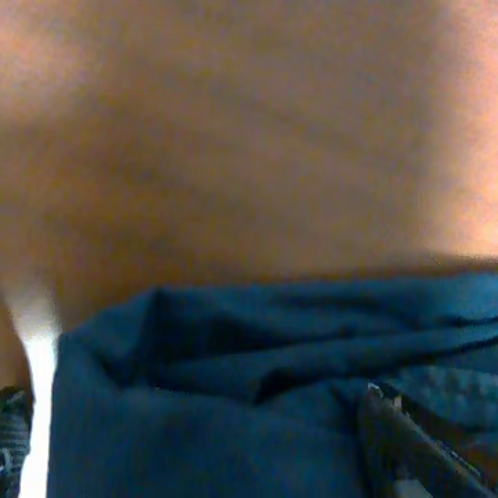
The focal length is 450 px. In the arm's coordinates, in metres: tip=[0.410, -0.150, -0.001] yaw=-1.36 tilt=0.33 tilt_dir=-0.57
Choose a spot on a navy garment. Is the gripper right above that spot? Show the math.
Navy garment: pixel (303, 365)
Going straight down, the gripper lands at: (189, 408)
Gap right in the image ≈ 0.029 m
Gap up in the image ≈ 0.005 m
Image right, in the arm's axes = (cos(yaw), sin(yaw)) = (cos(-1.36), sin(-1.36)) = (0.209, -0.978)
Image up, in the arm's axes = (-sin(yaw), cos(yaw)) = (0.978, 0.209)
Move = gap right × image right + gap up × image up = 0.029 × (0.209, -0.978) + 0.005 × (0.978, 0.209) = (0.011, -0.027) m
New position = tip + move = (0.410, -0.150) + (0.011, -0.027) = (0.421, -0.177) m
Distance to move = √(0.011² + (-0.027)²) = 0.029 m
Lined up (within 0.02 m)? 0.029 ≥ 0.02, so no
